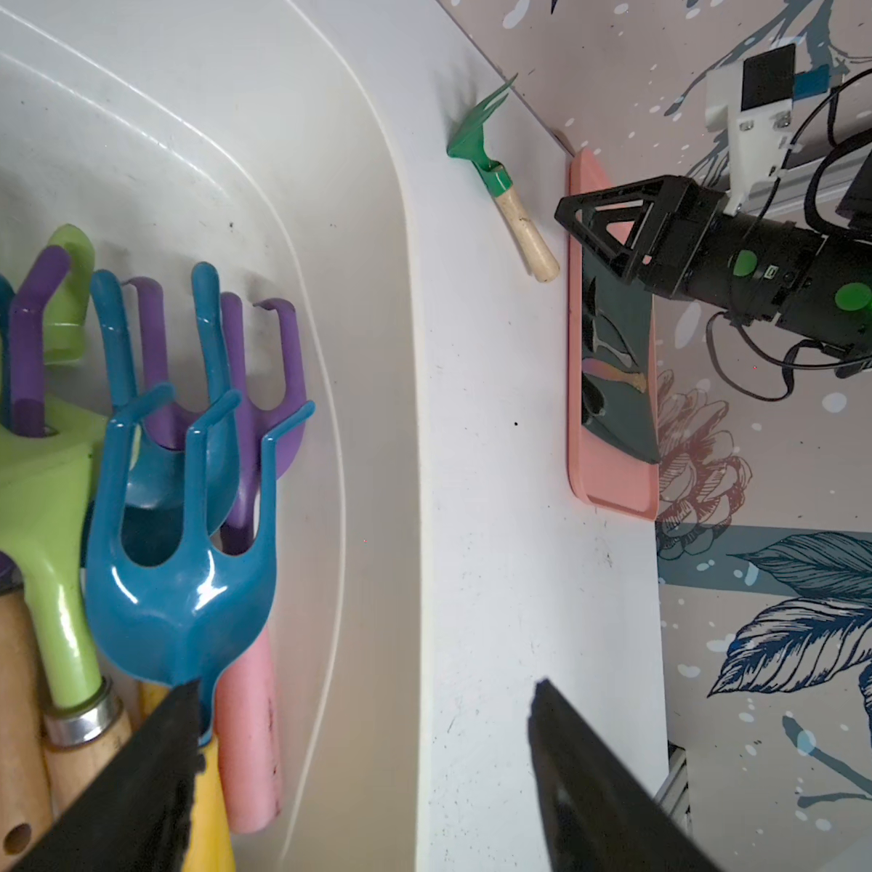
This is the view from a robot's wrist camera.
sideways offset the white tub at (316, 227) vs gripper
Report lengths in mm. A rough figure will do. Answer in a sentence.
With respect to the gripper tips, the lateral displacement of the white tub at (316, 227) is 22mm left.

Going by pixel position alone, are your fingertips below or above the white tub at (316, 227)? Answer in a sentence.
In the photo, the fingertips are below the white tub at (316, 227).

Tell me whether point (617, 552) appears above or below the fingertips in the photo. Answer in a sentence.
Point (617, 552) appears above the fingertips in the photo.

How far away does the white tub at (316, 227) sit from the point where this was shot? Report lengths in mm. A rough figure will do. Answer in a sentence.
In camera coordinates, the white tub at (316, 227) has a depth of 221mm.

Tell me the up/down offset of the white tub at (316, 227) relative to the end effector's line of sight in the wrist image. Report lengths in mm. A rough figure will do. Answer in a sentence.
In the end effector frame, the vertical misalignment between the approach axis and the white tub at (316, 227) is 63mm up.

